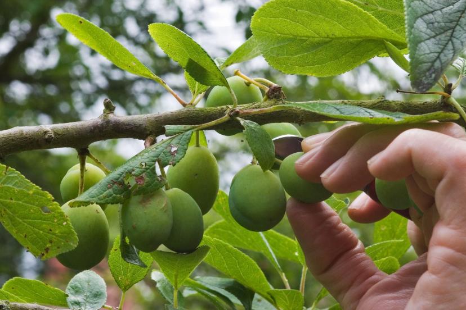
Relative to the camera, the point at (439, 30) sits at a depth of 42.8 centimetres.
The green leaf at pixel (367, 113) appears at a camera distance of 44.5 centimetres.
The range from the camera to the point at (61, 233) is 46.6 centimetres.
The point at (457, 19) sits 43.2 centimetres from the camera.
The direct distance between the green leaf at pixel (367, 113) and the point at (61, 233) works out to 17.0 centimetres.
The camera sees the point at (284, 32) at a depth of 49.4 centimetres.
